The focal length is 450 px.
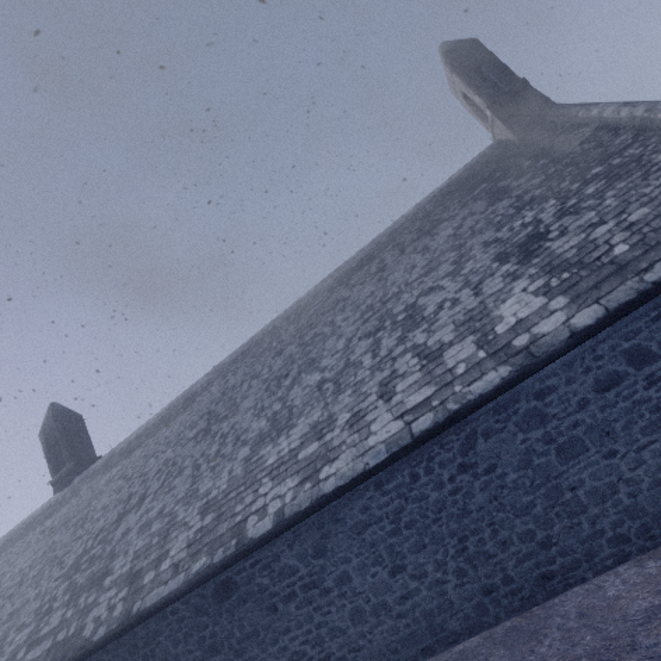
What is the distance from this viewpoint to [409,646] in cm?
758

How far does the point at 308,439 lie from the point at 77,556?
9.46 m

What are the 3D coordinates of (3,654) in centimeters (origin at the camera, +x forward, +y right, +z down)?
(1244, -891, 878)

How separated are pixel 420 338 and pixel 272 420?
4343 mm

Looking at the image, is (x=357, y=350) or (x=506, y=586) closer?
(x=506, y=586)

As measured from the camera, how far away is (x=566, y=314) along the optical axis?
287 inches

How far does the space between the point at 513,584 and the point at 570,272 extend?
16.7 feet

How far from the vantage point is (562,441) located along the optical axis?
7007mm

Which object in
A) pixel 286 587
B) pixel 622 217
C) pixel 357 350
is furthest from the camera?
pixel 357 350

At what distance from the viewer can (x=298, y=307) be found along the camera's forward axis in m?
16.0

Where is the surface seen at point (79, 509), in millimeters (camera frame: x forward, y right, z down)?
(17294, -9655, 6803)

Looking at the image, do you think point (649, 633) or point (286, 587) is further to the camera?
point (286, 587)

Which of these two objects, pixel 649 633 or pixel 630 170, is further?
pixel 630 170

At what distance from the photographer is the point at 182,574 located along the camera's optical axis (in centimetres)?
938

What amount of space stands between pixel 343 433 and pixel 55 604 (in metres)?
10.0

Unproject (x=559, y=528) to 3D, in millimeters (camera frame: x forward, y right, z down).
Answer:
(6927, 3376, 2911)

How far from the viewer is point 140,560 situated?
1092 cm

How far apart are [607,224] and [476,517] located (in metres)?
5.56

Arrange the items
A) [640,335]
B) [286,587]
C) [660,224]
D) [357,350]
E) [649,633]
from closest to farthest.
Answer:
[649,633], [640,335], [660,224], [286,587], [357,350]

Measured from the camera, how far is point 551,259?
27.7 ft

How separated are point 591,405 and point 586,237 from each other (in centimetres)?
319

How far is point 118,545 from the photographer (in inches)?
483

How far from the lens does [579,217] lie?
28.6 ft
